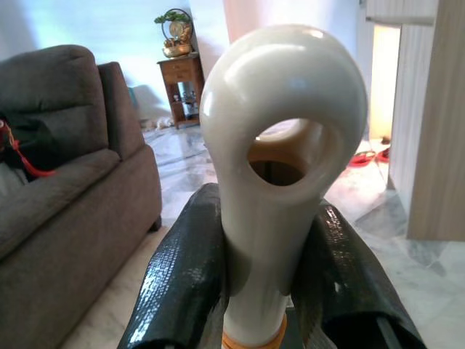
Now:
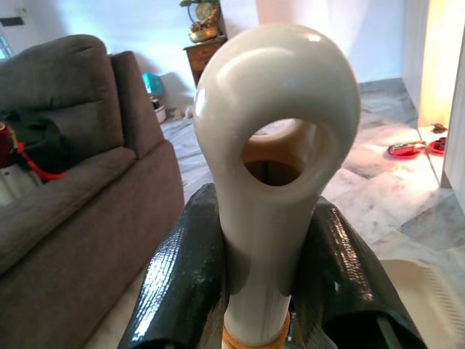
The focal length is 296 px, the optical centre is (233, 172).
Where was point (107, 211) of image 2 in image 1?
[95, 207]
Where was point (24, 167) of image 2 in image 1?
[10, 165]
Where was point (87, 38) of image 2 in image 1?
[78, 49]
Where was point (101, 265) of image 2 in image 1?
[87, 258]
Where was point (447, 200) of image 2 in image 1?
[392, 199]
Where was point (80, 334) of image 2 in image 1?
[66, 323]
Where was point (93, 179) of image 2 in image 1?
[82, 177]
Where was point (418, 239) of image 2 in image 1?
[369, 231]
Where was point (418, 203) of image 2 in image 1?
[369, 202]
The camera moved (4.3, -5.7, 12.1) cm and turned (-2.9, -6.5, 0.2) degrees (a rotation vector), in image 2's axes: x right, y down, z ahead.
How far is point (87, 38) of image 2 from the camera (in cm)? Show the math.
Same point in image 1: (78, 49)
Lens distortion: small
Without the rotation = (78, 49) rotated by (2.9, 6.5, -0.2) degrees = (115, 38)
Shift in x = 115 − 87 = 28 px
Pixels from centre = 115 − 233 = -118 px
Depth = (focal length × move right − pixels from centre × move ahead) / shift = (296 × 4.3 − (-118) × 12.1) / 28 = (1272.8 − (-1427.8)) / 28 = 2700.6 / 28 = 96.5 cm
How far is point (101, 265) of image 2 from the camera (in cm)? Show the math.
Same point in image 1: (87, 258)
Lens distortion: small
Without the rotation = (87, 258) rotated by (2.9, 6.5, -0.2) degrees = (129, 239)
Shift in x = 129 − 101 = 28 px
Pixels from centre = 129 − 233 = -104 px
Depth = (focal length × move right − pixels from centre × move ahead) / shift = (296 × 4.3 − (-104) × 12.1) / 28 = (1272.8 − (-1258.4)) / 28 = 2531.2 / 28 = 90.4 cm
